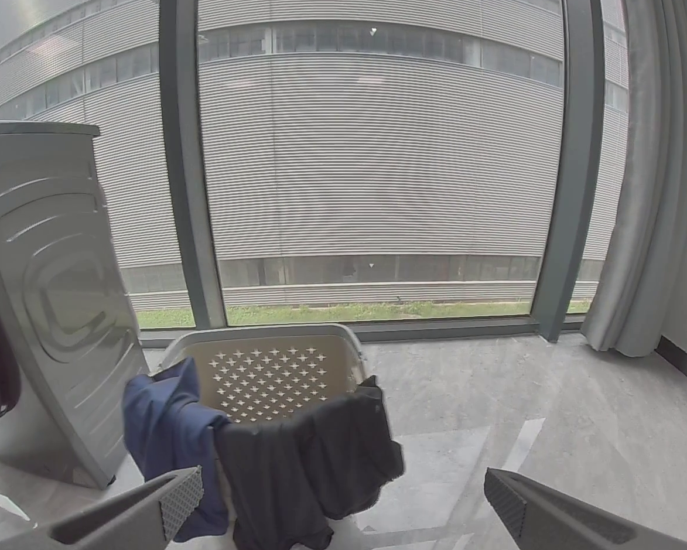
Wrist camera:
Query: How far is the spot at (133,325) from where the picture was taken?
Result: Roughly 0.757 m.
Query: Depth estimate for the spot at (249,181), please.
Result: I'd say 1.075 m.
Query: Work out how far the spot at (353,485) is from the spot at (464,371).
Result: 0.760 m
Query: Depth to the spot at (314,438), please.
Result: Around 0.390 m.
Query: Range to the spot at (373,65)?
Result: It's roughly 0.979 m from the lens.
Query: What's the length of the vector from the spot at (249,181) to the spot at (314,438)?
Result: 0.943 m or so.
Query: The spot at (352,246) closer than 0.7 m to the lens? Answer yes or no.
Result: no
